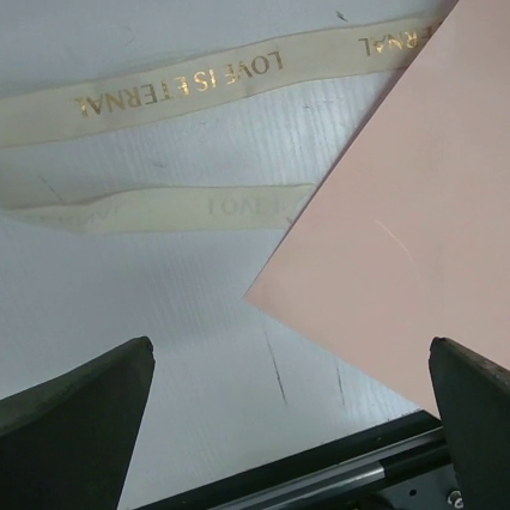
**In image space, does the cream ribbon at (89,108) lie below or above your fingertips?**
Above

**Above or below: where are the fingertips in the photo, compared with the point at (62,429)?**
Above

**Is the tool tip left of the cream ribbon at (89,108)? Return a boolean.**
False

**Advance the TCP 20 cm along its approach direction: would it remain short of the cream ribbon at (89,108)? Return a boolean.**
False

